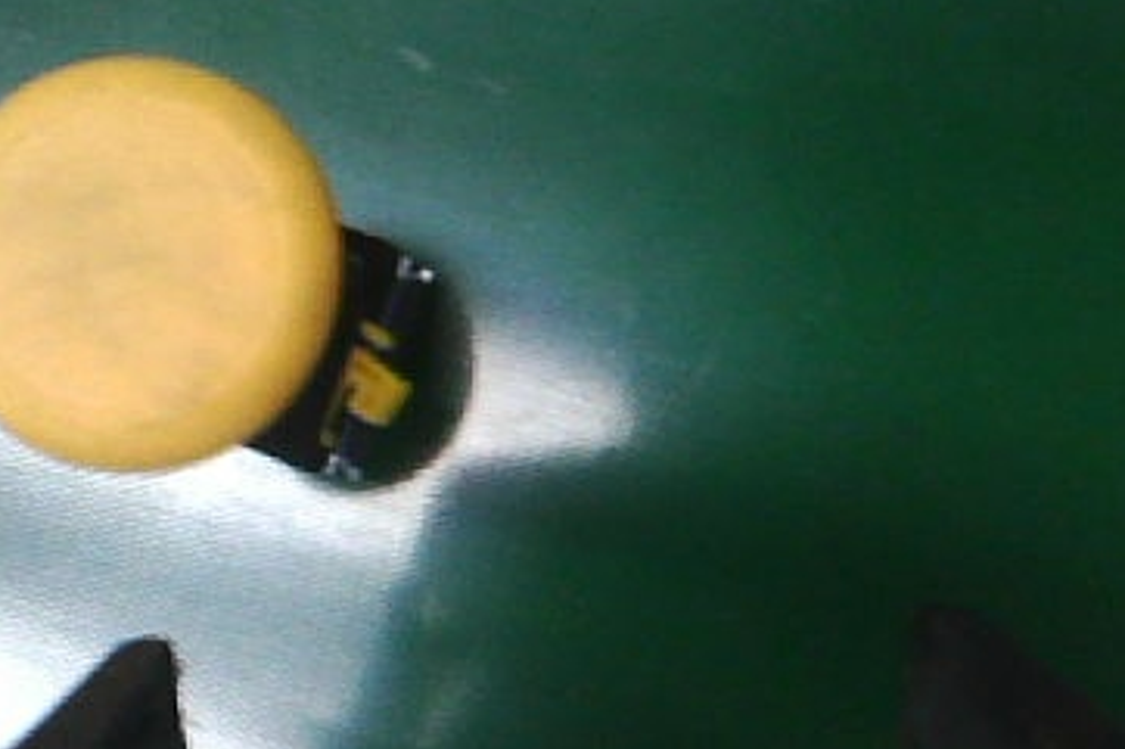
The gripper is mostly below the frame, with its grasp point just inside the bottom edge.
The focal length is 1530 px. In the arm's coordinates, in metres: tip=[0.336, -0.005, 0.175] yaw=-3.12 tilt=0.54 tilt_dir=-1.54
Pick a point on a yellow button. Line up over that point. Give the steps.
Yellow button: at (138, 222)
Where the gripper would land: (570, 681)
Error right in the picture ≈ -0.036 m
Error up in the picture ≈ 0.043 m
Picture right, in the arm's axes = (cos(yaw), sin(yaw)) = (cos(-3.12), sin(-3.12)) = (-1.000, -0.022)
Picture up, in the arm's axes = (-sin(yaw), cos(yaw)) = (0.022, -1.000)
Move = error right · picture right + error up · picture up = -0.036 · (-1.000, -0.022) + 0.043 · (0.022, -1.000) = (0.037, -0.042) m
New position = tip + move = (0.336, -0.005) + (0.037, -0.042) = (0.373, -0.047) m
Length of the move = √(0.037² + (-0.042)²) = 0.056 m
Lined up already (within 0.02 m)? 0.056 ≥ 0.02, so no
